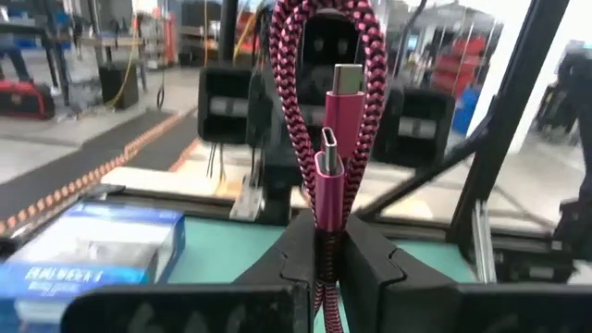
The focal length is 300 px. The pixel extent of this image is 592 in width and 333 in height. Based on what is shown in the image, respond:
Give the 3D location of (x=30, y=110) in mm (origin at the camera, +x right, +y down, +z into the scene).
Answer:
(-2855, -623, 3146)

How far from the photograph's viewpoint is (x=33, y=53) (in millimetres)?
3420

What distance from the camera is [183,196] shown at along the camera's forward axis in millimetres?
625

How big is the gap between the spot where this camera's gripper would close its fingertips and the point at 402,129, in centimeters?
14.1

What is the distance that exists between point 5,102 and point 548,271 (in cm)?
445.5

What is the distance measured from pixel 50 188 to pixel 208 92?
249.7 cm

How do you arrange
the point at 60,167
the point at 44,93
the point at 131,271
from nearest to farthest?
the point at 131,271, the point at 60,167, the point at 44,93

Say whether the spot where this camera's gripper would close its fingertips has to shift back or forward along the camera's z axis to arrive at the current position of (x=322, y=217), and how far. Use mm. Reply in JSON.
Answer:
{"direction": "back", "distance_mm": 24}

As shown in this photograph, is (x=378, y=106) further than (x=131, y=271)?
No

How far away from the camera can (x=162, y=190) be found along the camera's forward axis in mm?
643

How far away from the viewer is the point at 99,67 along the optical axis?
358.1 cm

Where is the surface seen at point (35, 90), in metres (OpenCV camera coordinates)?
(-2.741, -0.823, 3.084)

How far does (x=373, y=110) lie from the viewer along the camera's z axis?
0.268 ft

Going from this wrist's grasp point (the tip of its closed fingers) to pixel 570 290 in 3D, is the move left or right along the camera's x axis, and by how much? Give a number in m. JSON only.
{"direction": "right", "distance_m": 0.022}

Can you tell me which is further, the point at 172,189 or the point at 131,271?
the point at 172,189

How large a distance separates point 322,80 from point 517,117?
1.320ft

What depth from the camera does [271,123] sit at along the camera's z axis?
22.1 cm

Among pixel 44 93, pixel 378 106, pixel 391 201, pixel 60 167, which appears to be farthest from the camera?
pixel 44 93

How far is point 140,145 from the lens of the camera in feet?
9.40

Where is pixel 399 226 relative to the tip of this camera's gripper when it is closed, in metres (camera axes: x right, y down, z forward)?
(0.197, 0.099, 0.507)

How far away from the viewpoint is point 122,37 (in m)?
4.16

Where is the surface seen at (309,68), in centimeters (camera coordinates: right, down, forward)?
(0.8, -7.7, 23.1)

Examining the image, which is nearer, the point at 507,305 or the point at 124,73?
the point at 507,305

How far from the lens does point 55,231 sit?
41.5 cm

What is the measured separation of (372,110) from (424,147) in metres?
0.16

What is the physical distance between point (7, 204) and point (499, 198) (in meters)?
3.70

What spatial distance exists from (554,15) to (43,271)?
0.73 metres
